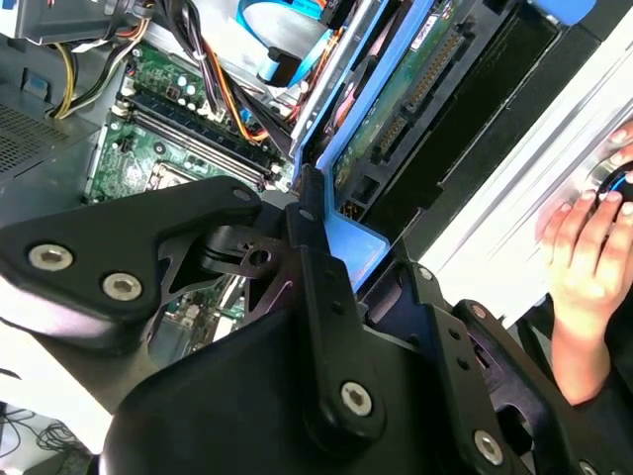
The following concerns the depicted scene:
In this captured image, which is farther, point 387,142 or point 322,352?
point 387,142

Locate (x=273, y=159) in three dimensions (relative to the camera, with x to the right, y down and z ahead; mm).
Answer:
(-40, -71, 370)

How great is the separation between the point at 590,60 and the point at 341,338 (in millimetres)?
405

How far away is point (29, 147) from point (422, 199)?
0.31 m

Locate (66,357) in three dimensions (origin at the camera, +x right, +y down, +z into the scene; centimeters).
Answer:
(-4.0, 2.0, 6.2)

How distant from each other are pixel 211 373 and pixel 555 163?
432mm

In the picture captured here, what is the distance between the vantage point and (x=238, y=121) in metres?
0.32

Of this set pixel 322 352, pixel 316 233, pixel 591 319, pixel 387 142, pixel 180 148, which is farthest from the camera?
pixel 591 319

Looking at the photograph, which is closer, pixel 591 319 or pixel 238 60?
pixel 238 60

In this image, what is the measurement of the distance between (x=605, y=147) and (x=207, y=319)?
46.0 cm

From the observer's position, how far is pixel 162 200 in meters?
0.09

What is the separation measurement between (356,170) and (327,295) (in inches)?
2.75

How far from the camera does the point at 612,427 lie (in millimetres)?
526

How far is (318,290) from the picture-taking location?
0.08 metres

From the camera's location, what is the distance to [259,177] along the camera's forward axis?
14.76 inches

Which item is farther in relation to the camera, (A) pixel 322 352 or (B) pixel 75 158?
(B) pixel 75 158

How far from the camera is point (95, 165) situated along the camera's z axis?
15.37 inches

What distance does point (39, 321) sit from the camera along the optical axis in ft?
0.20

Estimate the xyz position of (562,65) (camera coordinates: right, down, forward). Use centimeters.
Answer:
(11.8, -8.1, 18.5)

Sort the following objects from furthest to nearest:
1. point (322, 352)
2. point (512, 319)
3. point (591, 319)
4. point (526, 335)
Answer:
point (526, 335) → point (512, 319) → point (591, 319) → point (322, 352)

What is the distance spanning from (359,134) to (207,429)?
0.12 meters

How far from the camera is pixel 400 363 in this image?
0.278ft

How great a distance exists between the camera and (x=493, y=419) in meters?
0.07
